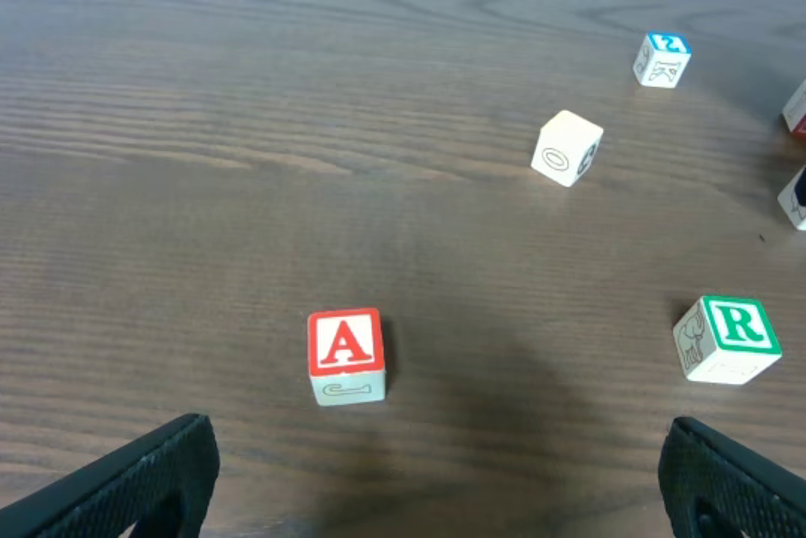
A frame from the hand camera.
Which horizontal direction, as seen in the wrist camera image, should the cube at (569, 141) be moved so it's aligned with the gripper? left
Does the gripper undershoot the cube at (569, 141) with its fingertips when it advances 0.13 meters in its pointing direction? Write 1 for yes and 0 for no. 1
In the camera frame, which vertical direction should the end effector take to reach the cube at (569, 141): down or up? up
